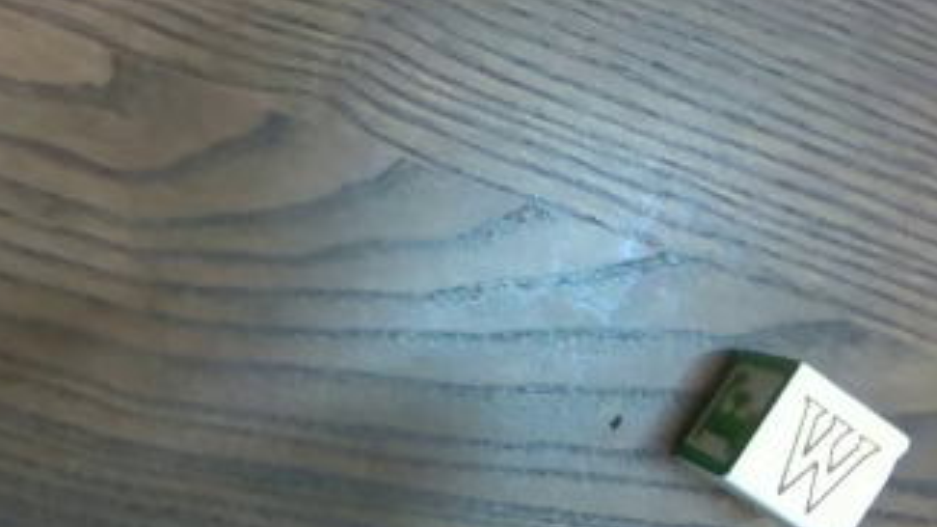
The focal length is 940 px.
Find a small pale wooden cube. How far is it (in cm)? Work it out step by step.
Location: (802, 450)
Opposite edges: (754, 505), (832, 383)
Size in the image = sqrt((832 - 754)^2 + (505 - 383)^2) = 145 px
Physical size ≈ 3.0 cm
Depth = focal length * physical size / size in the image = 940 * 3.0 / 145 = 19.4 cm
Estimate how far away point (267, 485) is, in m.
0.216
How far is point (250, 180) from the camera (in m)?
0.211
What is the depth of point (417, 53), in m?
0.213
